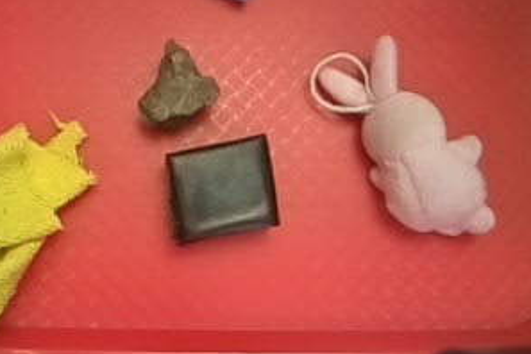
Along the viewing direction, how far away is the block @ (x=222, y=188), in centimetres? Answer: 26.9 centimeters
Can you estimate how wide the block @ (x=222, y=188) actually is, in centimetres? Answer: 4.8 centimeters
